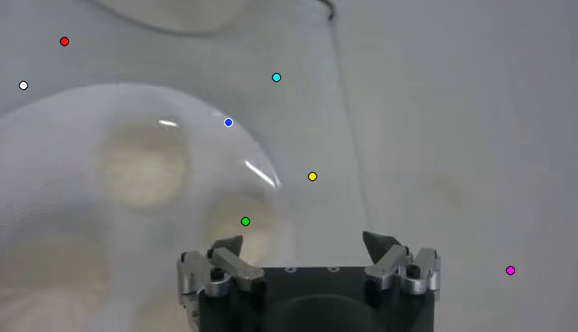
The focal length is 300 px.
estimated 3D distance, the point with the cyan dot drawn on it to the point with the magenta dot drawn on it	41.1 centimetres
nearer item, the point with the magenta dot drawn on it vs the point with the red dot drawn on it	The point with the red dot drawn on it
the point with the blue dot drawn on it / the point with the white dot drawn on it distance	18.6 centimetres
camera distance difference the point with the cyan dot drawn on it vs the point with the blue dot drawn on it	10.5 centimetres
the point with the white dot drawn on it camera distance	25.8 centimetres
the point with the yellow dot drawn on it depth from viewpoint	45.4 centimetres
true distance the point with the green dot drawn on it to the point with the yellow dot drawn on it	13.9 centimetres
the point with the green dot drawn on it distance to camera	36.0 centimetres
